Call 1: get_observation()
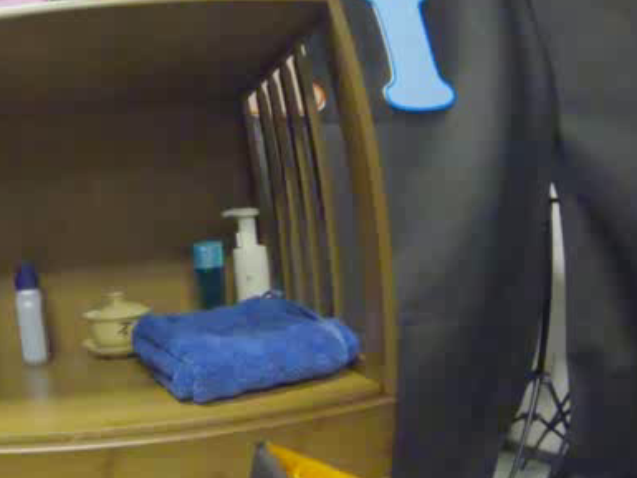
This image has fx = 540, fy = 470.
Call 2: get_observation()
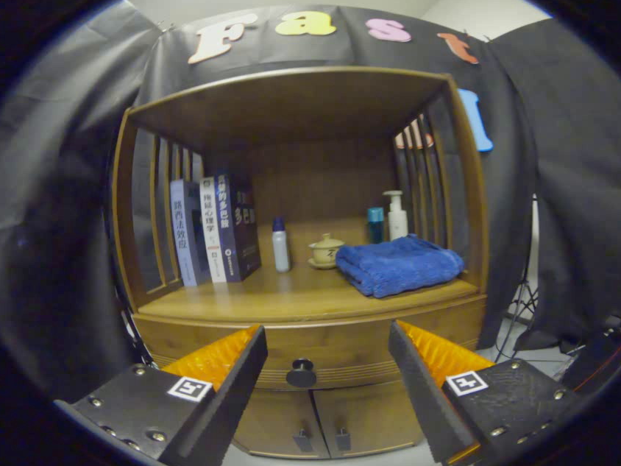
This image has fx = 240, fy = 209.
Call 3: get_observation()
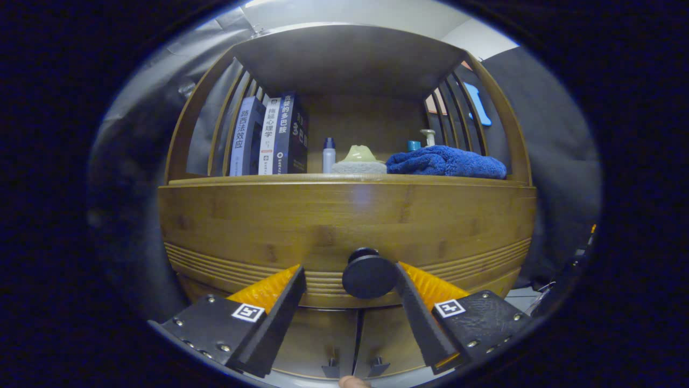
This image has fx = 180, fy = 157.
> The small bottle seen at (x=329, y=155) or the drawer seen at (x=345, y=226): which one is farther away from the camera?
small bottle
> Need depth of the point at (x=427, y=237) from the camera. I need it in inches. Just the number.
5.9
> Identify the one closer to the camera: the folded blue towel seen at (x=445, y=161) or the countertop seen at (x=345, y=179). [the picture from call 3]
countertop
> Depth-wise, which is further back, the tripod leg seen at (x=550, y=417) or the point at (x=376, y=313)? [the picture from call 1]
tripod leg seen at (x=550, y=417)
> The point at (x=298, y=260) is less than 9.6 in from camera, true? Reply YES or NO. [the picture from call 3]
YES
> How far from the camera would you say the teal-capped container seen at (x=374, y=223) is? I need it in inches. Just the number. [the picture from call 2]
21.3
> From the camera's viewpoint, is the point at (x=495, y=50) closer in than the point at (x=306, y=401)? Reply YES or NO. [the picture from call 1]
NO
